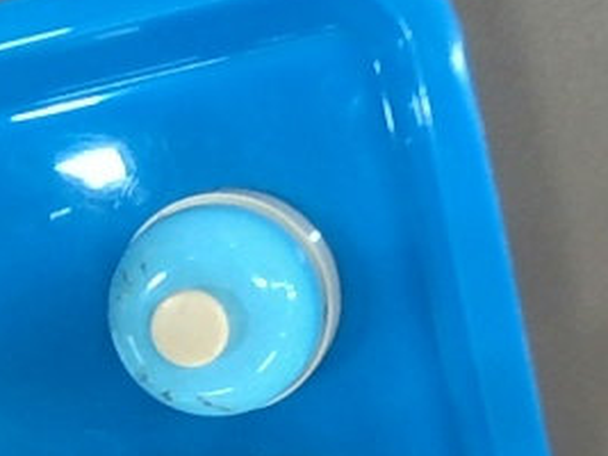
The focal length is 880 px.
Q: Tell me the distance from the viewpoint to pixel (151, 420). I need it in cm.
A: 27.7 centimetres
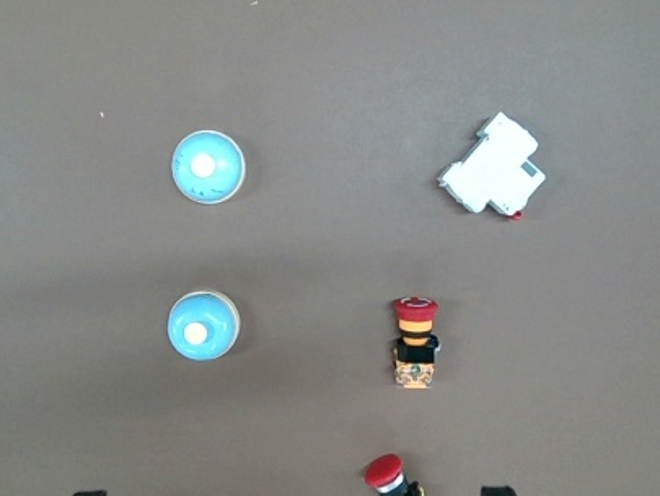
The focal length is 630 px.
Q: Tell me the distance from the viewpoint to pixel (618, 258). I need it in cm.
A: 56.4 centimetres
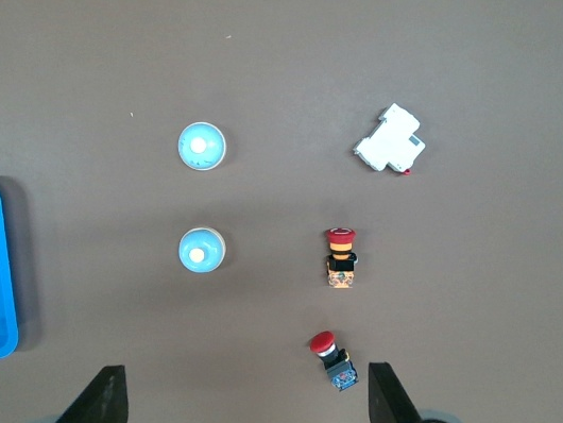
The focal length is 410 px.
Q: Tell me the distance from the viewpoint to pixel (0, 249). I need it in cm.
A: 55.5 centimetres
